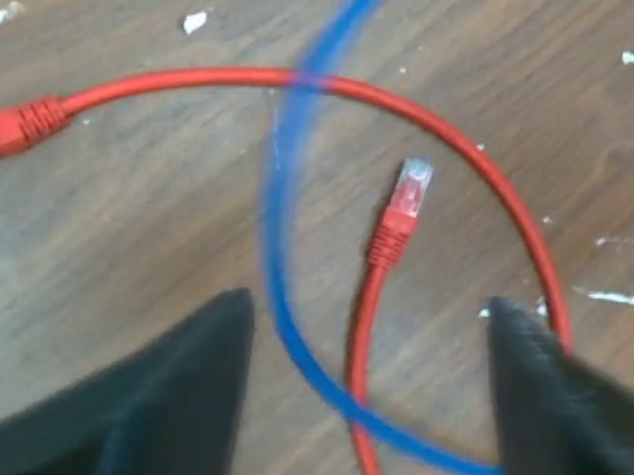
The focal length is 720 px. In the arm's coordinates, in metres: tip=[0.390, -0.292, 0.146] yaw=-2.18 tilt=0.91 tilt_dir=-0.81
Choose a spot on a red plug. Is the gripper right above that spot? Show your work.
Red plug: at (11, 129)
Going straight down, the gripper lands at: (293, 267)
Error right in the image ≈ -0.095 m
Error up in the image ≈ 0.047 m
Image right, in the arm's axes = (cos(yaw), sin(yaw)) = (cos(-2.18), sin(-2.18)) = (-0.572, -0.820)
Image up, in the arm's axes = (-sin(yaw), cos(yaw)) = (0.820, -0.572)
Move = error right × image right + error up × image up = -0.095 × (-0.572, -0.820) + 0.047 × (0.820, -0.572) = (0.093, 0.051) m
Target = tip + move = (0.390, -0.292) + (0.093, 0.051) = (0.483, -0.241) m
Distance to move = √(0.093² + 0.051²) = 0.106 m
Lined up (within 0.02 m)? 0.106 ≥ 0.02, so no
